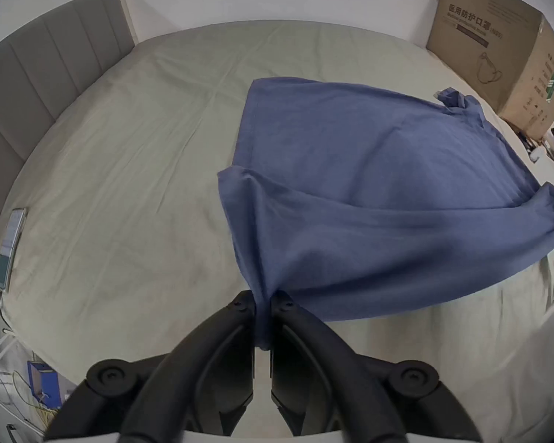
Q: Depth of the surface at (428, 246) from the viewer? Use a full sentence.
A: The z-distance from the camera to the surface at (428, 246) is 17 cm.
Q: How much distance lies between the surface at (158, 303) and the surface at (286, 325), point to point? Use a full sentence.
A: The Euclidean distance from the surface at (158, 303) to the surface at (286, 325) measures 15 cm.
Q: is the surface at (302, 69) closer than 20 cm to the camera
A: no
